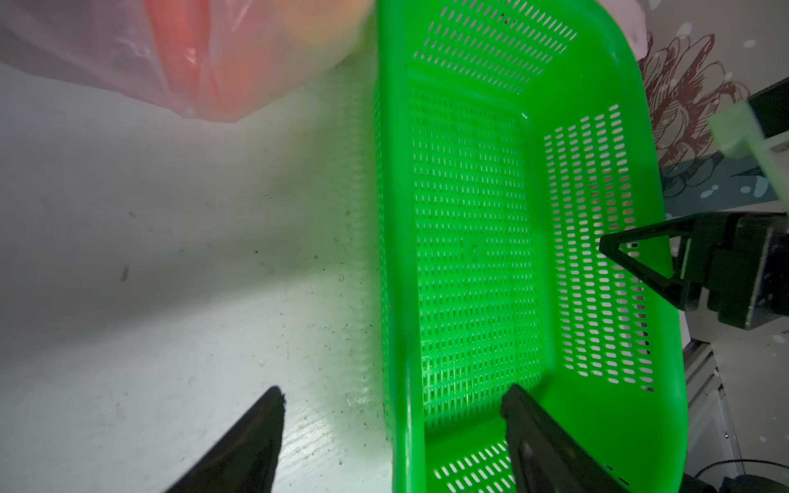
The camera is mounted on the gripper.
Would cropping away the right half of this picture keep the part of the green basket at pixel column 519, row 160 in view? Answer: no
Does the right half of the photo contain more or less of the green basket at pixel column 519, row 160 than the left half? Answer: more
